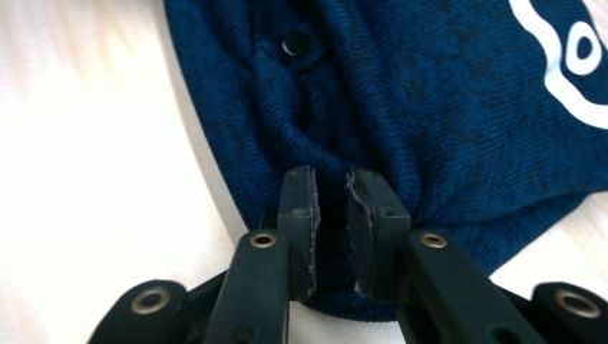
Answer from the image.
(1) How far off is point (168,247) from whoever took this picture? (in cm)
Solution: 11.5 centimeters
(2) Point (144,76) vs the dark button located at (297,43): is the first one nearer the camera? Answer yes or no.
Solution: no
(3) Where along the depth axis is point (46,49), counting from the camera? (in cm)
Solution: 13.6 centimeters
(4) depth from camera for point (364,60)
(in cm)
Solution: 10.3 centimeters
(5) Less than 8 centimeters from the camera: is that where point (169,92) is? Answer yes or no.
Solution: no
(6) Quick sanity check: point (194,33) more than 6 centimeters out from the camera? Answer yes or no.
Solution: yes
